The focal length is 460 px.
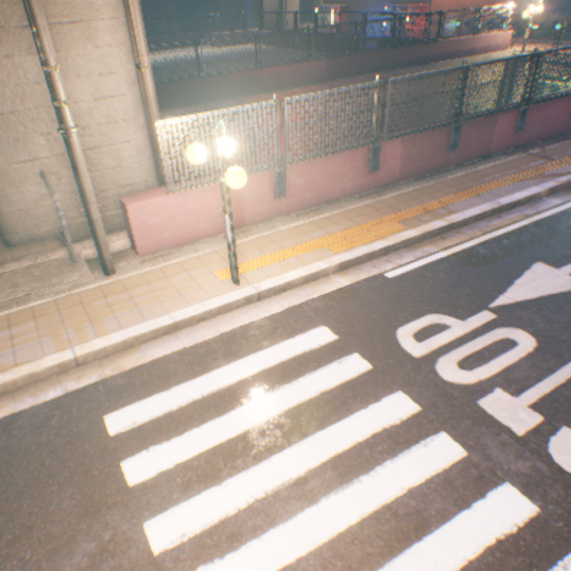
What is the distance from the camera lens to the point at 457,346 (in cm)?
622

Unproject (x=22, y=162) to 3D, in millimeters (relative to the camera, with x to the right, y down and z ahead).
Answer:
(-4525, -2095, 7813)

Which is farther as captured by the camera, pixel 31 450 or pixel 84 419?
pixel 84 419

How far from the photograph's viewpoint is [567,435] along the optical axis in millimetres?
4944

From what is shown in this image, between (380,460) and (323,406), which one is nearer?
(380,460)

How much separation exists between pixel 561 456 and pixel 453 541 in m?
1.58

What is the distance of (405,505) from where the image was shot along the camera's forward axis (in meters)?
4.31

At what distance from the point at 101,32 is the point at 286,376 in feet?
21.0

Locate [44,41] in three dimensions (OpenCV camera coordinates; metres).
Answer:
(-3.06, -3.07, 5.82)

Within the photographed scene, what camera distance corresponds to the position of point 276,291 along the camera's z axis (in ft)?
24.0

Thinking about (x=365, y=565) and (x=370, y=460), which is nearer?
(x=365, y=565)

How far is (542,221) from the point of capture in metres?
9.26

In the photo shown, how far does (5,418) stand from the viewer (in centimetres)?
534

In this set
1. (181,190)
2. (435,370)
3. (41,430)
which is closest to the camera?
(41,430)

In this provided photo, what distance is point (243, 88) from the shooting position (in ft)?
62.3

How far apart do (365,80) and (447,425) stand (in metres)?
19.7

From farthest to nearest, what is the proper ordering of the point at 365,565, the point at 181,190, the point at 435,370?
the point at 181,190
the point at 435,370
the point at 365,565

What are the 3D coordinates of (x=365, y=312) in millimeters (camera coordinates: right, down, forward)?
(1165, 421, 6919)

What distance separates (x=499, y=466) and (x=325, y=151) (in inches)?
250

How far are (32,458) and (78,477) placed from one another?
0.65 metres

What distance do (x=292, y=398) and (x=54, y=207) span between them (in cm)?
592

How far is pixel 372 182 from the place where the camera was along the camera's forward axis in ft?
33.7

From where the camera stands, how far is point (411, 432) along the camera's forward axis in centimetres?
502
